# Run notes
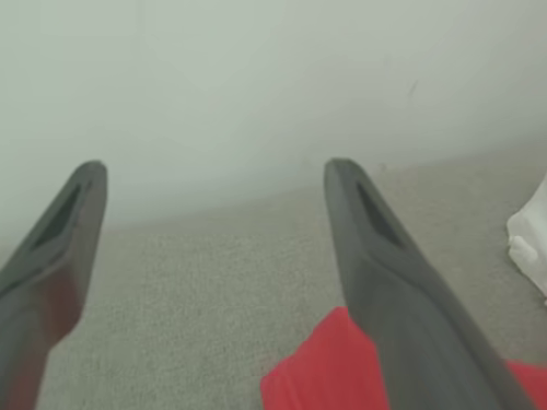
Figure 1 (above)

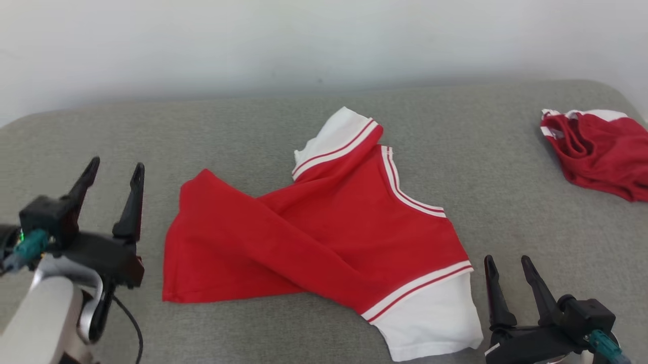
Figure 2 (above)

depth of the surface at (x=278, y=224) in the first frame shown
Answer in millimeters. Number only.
399

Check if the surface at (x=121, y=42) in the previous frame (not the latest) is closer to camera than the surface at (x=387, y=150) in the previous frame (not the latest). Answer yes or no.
Yes

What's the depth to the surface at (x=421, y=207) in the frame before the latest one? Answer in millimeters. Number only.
413

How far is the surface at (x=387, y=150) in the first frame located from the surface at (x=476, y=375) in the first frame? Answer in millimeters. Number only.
542

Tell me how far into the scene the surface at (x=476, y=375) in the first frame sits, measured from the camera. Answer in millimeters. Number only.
69

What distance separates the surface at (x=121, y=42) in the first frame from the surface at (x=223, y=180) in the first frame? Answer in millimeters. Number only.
178

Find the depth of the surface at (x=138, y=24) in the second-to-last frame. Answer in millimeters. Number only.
450

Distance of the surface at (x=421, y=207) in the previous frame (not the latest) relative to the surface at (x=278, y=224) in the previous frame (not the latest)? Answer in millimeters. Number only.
109

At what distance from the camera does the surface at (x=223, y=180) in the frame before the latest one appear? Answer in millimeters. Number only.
554

